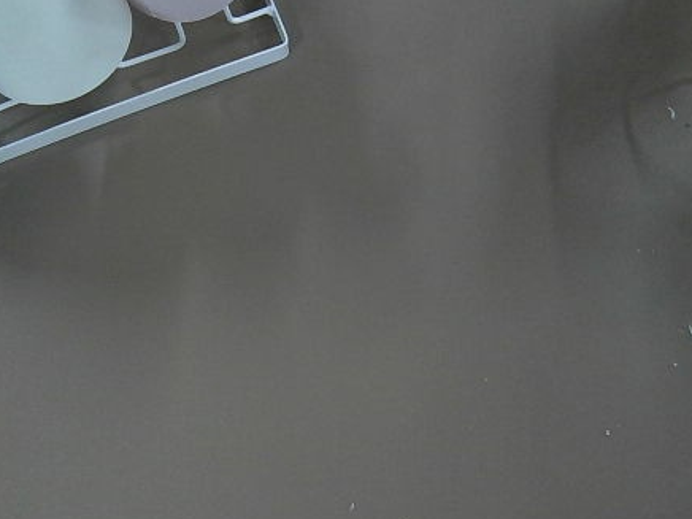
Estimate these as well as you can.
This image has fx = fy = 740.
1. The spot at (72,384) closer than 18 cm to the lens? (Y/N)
N
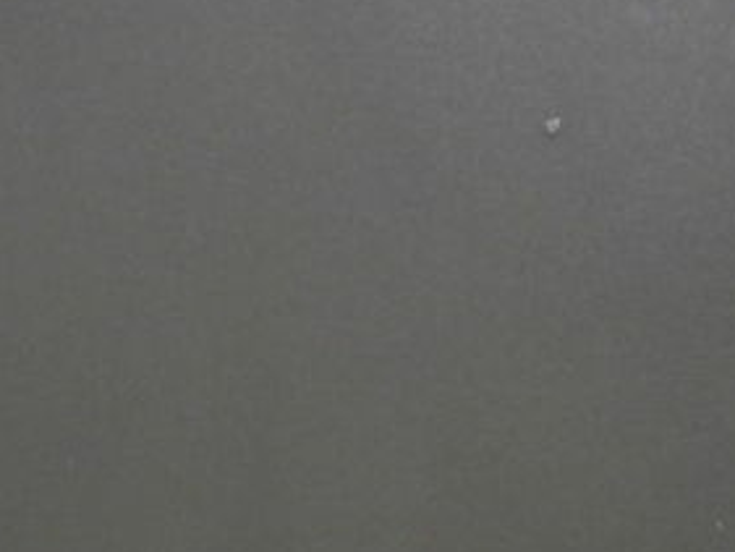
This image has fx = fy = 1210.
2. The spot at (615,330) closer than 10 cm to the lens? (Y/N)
N
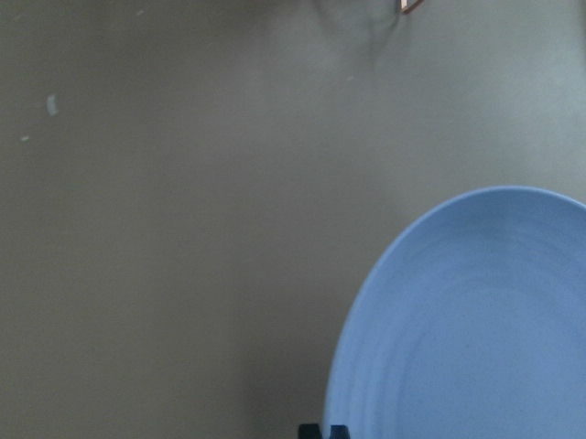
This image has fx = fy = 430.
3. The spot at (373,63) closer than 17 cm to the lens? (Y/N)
N
